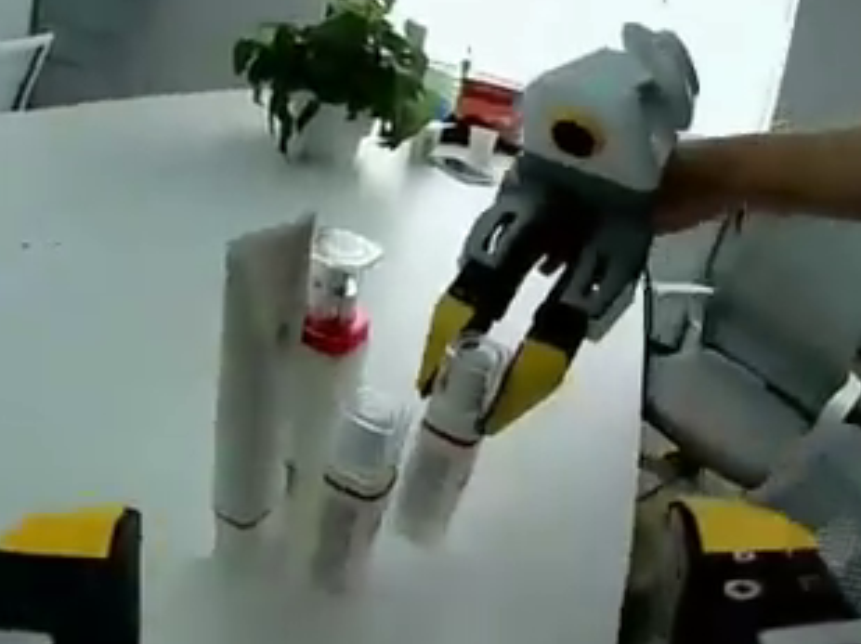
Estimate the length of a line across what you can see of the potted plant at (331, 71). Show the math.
Real size ≈ 28.2 cm
Edge pixels: (269, 107), (402, 31)
Size in pixels = √((402 − 269)² + (107 − 31)²) = 153 px
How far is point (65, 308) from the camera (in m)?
0.453
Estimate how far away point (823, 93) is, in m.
1.873
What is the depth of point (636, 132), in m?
0.249
